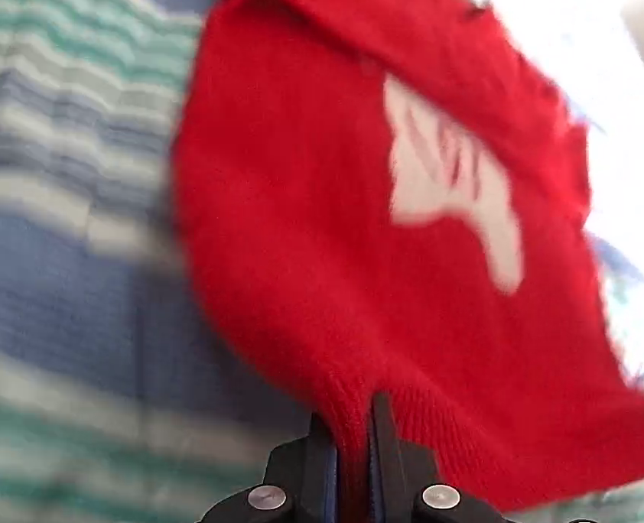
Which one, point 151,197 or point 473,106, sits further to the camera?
point 473,106

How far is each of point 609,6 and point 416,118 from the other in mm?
1383

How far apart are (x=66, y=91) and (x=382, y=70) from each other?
0.215 metres

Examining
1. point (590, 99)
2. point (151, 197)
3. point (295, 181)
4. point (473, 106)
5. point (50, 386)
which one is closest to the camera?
point (50, 386)

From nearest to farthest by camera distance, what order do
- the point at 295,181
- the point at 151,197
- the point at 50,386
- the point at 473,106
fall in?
the point at 50,386 < the point at 151,197 < the point at 295,181 < the point at 473,106

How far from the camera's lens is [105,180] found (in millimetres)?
187

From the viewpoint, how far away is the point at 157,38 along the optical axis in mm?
229

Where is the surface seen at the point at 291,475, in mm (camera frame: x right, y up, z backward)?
(-7, -42, -86)

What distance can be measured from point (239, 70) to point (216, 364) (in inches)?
6.37

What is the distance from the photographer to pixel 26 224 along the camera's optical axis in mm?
161

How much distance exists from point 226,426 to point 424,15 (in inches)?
14.84

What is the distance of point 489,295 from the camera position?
11.25 inches

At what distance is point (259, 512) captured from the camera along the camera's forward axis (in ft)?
0.234

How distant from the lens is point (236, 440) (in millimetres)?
178

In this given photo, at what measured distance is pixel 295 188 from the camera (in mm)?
238

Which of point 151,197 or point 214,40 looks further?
point 214,40

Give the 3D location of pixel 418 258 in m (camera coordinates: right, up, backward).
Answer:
(0.056, 0.002, -0.267)

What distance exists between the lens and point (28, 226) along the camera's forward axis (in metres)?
0.161

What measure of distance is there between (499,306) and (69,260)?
0.248 meters

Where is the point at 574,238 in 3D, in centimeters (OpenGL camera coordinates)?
(22.4, 2.2, -37.4)

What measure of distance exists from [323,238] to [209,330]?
0.077 metres

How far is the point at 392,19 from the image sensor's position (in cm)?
34.4

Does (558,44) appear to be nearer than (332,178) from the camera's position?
No
